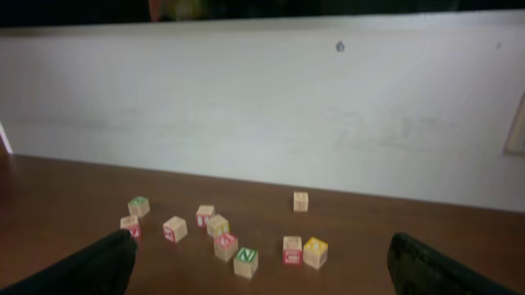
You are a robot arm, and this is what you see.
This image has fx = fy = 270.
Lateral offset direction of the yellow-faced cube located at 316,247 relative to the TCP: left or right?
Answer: Right.
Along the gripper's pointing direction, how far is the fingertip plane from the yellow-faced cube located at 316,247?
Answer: 25.5 centimeters.
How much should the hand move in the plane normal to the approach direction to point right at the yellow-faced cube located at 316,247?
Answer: Right 9.0 centimeters / down 25.8 centimeters.
